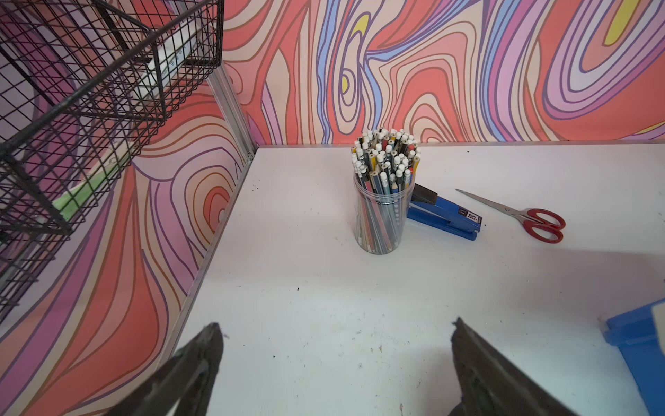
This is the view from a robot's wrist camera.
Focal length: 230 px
Prompt: lateral offset of the blue stapler from the gripper fingers? Roughly is fine.
Response: right 173 millimetres

Prompt: Identify whether the pencil cup is left or right of the gripper in the image.
Response: right

Prompt: Would the gripper still be short of the blue stapler after advancing 480 millimetres in the direction it points? Return a boolean.
Response: false

Prompt: Along the gripper's axis, how far is the pencil cup ahead of the jaws? Roughly is fine.
Response: around 220 millimetres

